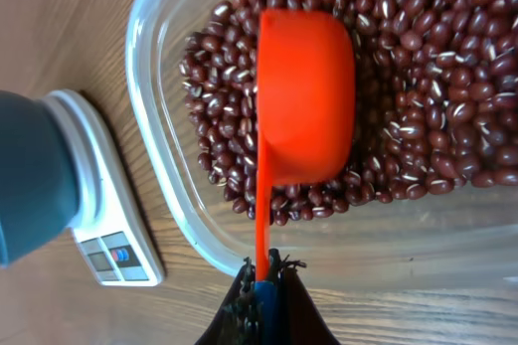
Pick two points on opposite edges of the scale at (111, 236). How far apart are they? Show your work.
Real size ≈ 21.3 cm
Opposite edges: (55, 90), (130, 285)
Size in the image = √((130 − 55)² + (285 − 90)²) = 209 px
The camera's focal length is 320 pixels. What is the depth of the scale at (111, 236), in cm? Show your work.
Distance from the camera = focal length × real size ÷ size in the image = 320 × 21.3 ÷ 209 = 32.6 cm
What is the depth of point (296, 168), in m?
0.105
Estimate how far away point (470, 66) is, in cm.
9.4
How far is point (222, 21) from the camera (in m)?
0.124
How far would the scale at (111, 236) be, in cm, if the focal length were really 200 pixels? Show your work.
Distance from the camera = focal length × real size ÷ size in the image = 200 × 21.3 ÷ 209 = 20.4 cm
